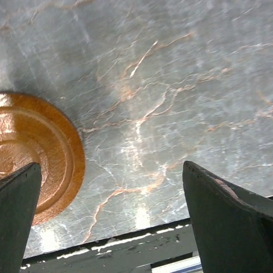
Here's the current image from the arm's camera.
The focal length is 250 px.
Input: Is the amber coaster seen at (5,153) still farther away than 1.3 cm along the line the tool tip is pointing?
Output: yes
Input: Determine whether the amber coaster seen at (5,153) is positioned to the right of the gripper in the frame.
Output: no
